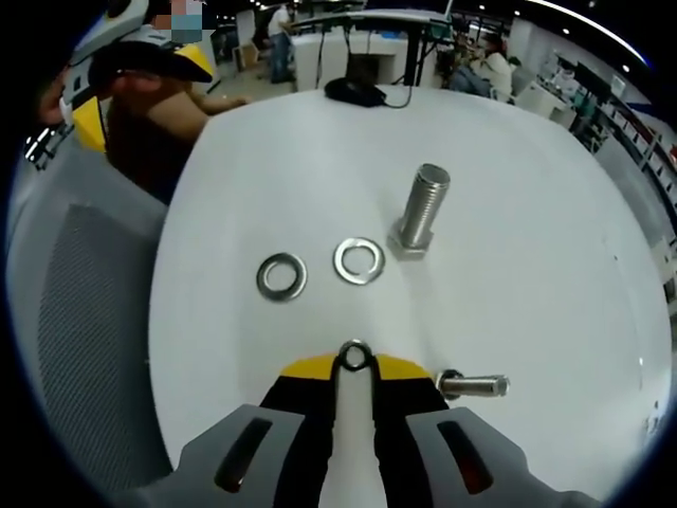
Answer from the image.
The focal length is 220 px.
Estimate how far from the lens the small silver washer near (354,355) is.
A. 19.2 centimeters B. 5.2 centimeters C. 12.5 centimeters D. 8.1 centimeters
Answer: C. 12.5 centimeters
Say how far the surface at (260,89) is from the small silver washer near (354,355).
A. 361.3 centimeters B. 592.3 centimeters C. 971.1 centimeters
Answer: A. 361.3 centimeters
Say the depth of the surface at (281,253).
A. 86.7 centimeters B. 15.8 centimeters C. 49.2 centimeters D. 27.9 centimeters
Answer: B. 15.8 centimeters
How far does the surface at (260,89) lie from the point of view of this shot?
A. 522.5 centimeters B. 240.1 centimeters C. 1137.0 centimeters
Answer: B. 240.1 centimeters
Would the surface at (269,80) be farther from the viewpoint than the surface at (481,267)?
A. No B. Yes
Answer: B. Yes
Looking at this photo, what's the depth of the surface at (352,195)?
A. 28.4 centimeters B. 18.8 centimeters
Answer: B. 18.8 centimeters
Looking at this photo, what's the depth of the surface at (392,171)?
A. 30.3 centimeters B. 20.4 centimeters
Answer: B. 20.4 centimeters
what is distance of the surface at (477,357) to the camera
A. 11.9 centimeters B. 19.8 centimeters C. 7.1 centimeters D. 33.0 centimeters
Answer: A. 11.9 centimeters
